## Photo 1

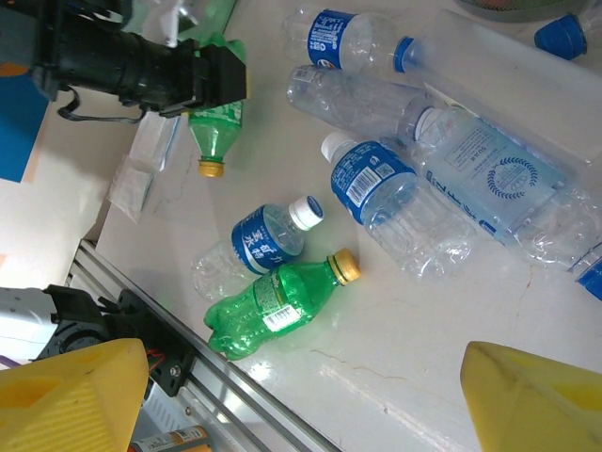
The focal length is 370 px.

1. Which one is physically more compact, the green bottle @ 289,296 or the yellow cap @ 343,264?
yellow cap
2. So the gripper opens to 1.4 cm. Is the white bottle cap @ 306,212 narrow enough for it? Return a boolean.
False
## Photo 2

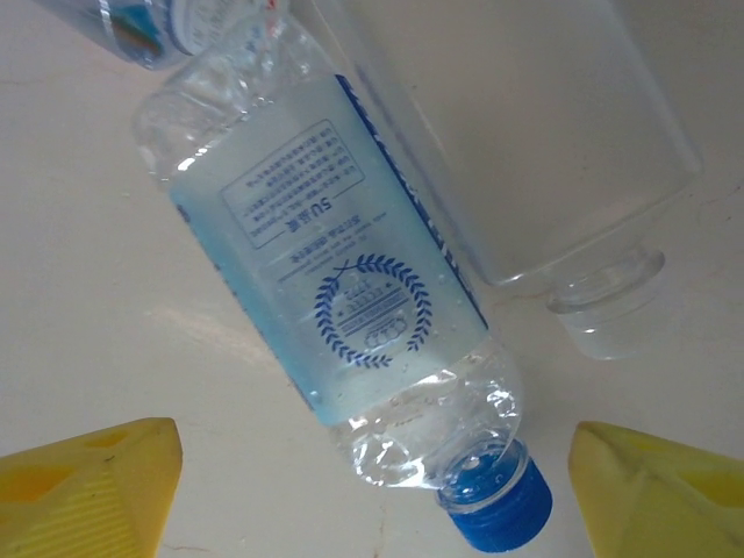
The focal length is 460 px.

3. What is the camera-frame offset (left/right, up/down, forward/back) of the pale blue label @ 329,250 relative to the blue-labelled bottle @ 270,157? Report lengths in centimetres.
1.4 to the right / 2.2 down / 0.1 forward
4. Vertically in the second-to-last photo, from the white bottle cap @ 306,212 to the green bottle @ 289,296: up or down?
down
